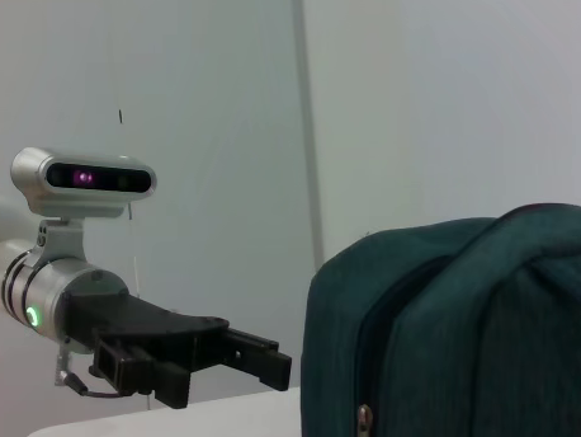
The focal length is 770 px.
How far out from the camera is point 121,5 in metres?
1.530

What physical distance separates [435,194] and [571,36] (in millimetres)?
332

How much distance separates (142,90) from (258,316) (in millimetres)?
523

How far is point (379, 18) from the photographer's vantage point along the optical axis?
1195 mm

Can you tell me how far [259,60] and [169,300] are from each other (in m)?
0.529

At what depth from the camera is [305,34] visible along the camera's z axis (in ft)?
5.157

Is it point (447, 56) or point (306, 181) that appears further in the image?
point (306, 181)

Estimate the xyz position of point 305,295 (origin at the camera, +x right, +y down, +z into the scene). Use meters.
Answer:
(0.030, 0.161, 1.613)

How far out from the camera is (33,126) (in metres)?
1.514

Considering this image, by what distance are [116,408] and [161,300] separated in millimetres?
233

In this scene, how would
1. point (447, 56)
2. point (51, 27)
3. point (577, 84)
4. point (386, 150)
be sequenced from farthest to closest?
point (51, 27), point (386, 150), point (447, 56), point (577, 84)

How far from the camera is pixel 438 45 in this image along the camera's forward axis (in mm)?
1031

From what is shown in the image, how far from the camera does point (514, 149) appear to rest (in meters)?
0.913

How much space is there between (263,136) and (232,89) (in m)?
0.115

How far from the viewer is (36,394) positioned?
1533 mm

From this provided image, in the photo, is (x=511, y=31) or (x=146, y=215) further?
(x=146, y=215)

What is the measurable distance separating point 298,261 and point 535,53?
2.745 feet

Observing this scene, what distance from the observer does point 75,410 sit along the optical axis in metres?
1.544

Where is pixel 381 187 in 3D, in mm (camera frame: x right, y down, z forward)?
(148, -51, 1262)

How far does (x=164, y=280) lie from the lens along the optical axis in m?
1.569

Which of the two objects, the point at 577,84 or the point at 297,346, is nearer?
the point at 577,84

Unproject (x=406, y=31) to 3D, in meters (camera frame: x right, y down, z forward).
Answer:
(0.166, -0.269, 1.108)

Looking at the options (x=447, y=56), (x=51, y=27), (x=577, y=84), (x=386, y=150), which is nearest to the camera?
(x=577, y=84)
